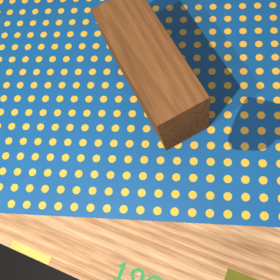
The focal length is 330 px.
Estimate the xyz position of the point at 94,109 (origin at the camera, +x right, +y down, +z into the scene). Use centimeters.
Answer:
(-4.9, -3.2, 35.6)

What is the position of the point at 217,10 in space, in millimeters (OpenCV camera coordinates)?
(88, -146, 366)

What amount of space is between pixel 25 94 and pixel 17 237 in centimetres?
15.4

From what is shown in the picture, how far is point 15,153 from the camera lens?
1.173 ft

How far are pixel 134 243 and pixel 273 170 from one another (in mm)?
148

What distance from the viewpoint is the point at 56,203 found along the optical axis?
333mm

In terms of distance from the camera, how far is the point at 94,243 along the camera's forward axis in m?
0.314

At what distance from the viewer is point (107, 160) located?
0.336 m

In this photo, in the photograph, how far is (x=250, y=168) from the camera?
0.308 m

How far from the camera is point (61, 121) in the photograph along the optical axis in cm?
35.9

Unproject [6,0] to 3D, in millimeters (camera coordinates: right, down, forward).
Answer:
(-165, -173, 424)

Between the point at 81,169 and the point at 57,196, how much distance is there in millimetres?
35

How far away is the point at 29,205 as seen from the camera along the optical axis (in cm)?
33.7

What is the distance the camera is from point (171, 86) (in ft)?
0.879

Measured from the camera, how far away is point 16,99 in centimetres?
37.7
